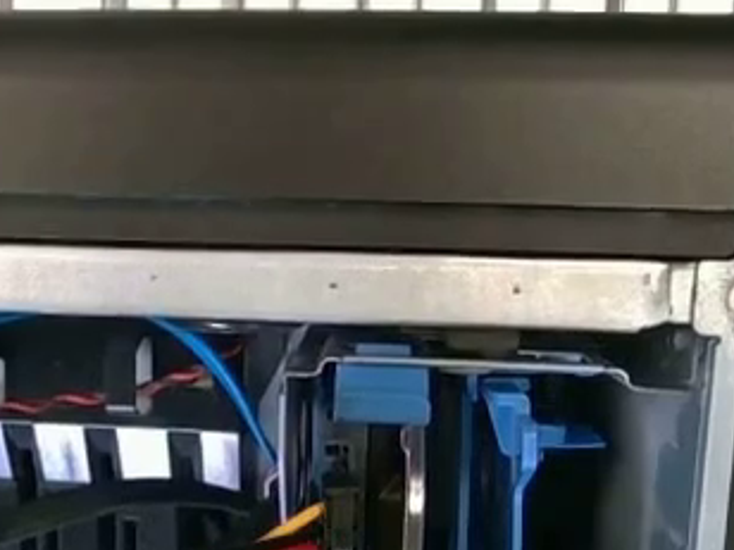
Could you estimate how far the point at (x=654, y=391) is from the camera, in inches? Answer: 6.5 inches.
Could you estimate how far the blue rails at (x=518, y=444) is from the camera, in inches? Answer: 7.0 inches.
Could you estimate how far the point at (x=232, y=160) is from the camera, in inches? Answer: 5.7 inches.
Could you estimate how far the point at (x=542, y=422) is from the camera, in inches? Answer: 7.7 inches.
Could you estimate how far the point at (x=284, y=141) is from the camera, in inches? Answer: 5.7 inches.
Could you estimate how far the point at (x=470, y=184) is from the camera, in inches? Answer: 5.7 inches.
